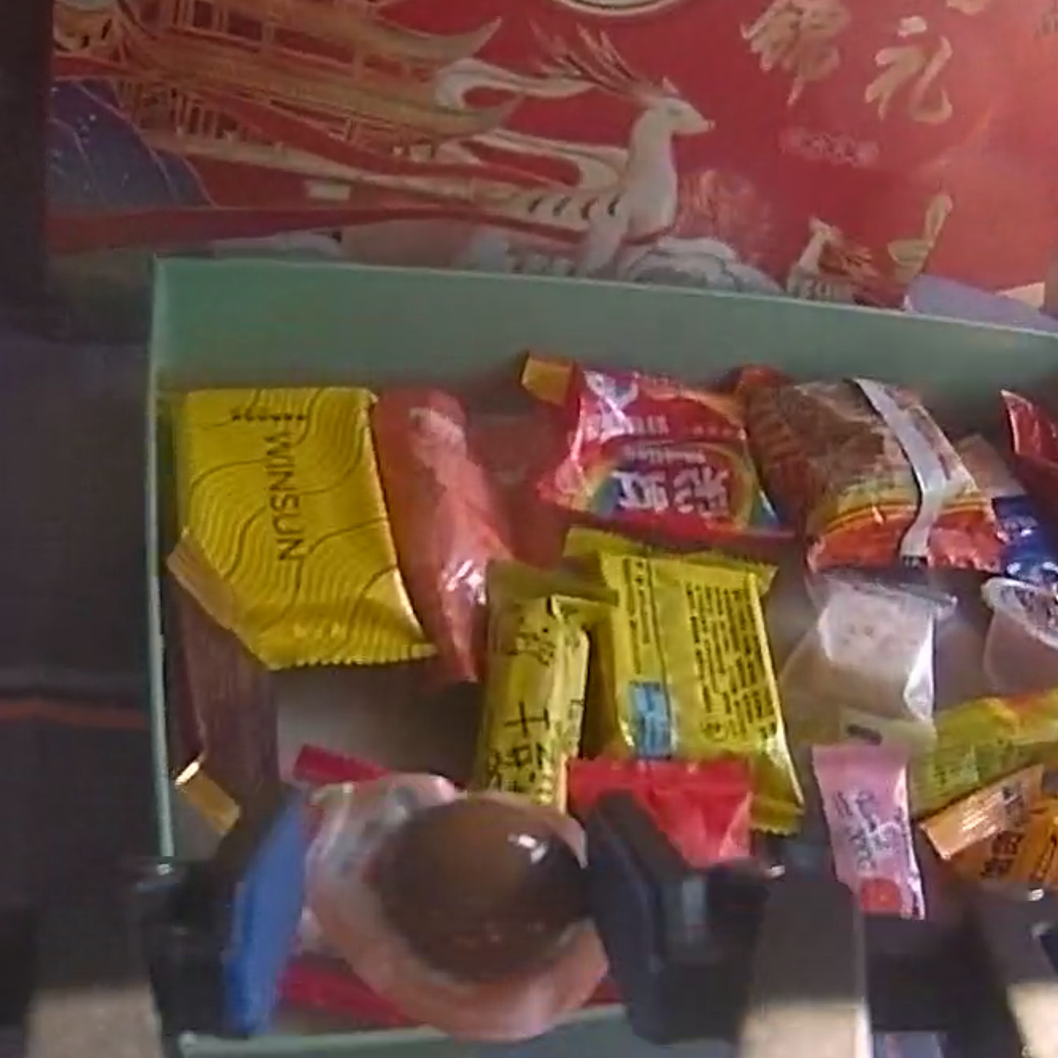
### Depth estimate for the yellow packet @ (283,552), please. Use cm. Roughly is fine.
31 centimetres

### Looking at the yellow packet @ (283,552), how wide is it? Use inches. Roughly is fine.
2 inches

